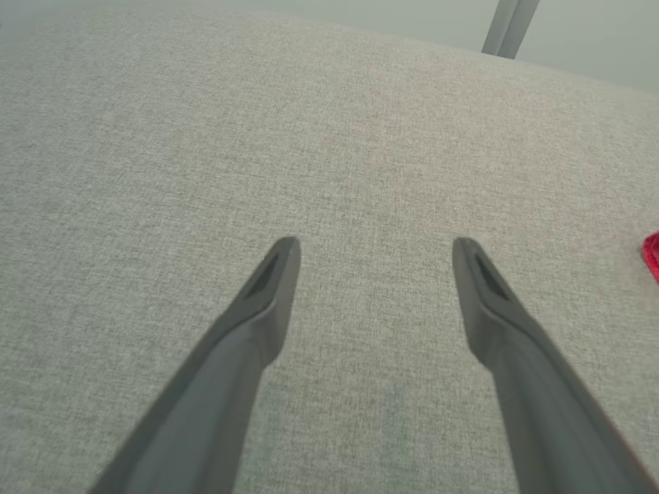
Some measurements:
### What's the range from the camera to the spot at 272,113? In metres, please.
It's roughly 0.246 metres from the lens.

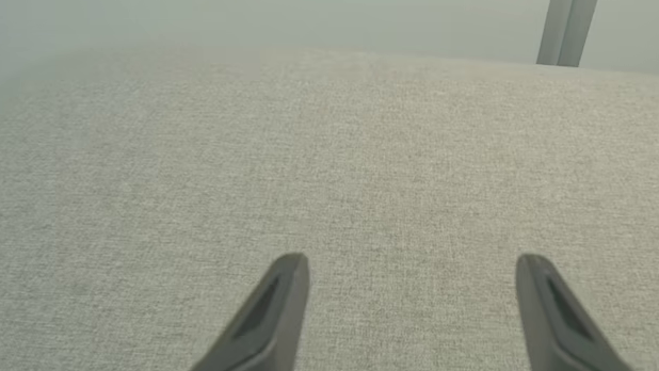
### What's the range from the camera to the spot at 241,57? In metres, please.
It's roughly 0.439 metres from the lens.

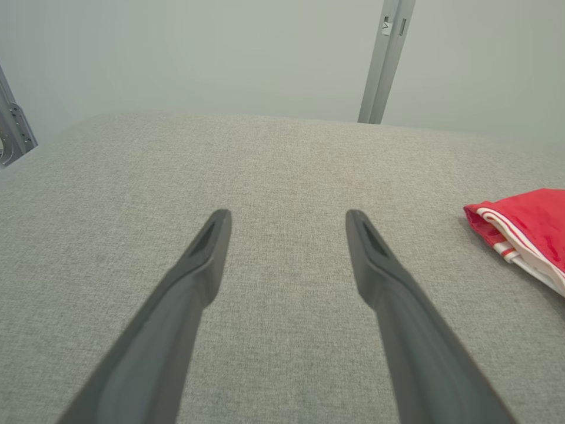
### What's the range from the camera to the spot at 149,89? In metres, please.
It's roughly 0.689 metres from the lens.

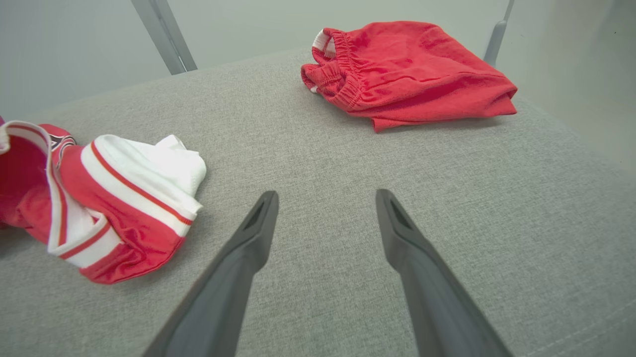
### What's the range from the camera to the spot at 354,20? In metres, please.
It's roughly 0.662 metres from the lens.

